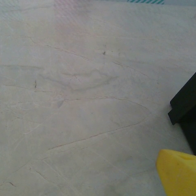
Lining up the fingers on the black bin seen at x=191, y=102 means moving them 4 in to the right and 0 in up.
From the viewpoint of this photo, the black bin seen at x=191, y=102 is 6 in away.
